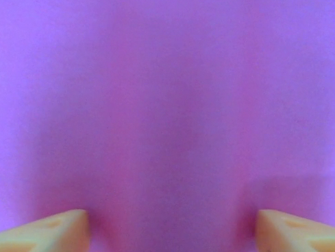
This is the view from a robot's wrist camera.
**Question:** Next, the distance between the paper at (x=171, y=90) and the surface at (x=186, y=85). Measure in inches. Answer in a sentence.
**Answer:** The direct distance between the paper at (x=171, y=90) and the surface at (x=186, y=85) works out to 0.2 inches.

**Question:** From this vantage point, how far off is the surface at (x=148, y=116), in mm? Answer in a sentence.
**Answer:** Looking through the camera, the surface at (x=148, y=116) is about 83 millimeters away.

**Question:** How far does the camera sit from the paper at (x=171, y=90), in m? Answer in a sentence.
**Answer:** The paper at (x=171, y=90) sits 0.081 meters from the camera.

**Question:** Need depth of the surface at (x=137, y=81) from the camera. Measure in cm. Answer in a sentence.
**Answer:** From the viewpoint of this photo, the surface at (x=137, y=81) is 8.1 centimeters away.

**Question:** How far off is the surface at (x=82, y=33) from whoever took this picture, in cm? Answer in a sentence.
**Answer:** Measured from the camera, the surface at (x=82, y=33) is 7.8 centimeters away.

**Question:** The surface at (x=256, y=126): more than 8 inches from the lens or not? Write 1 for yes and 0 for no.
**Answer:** 0

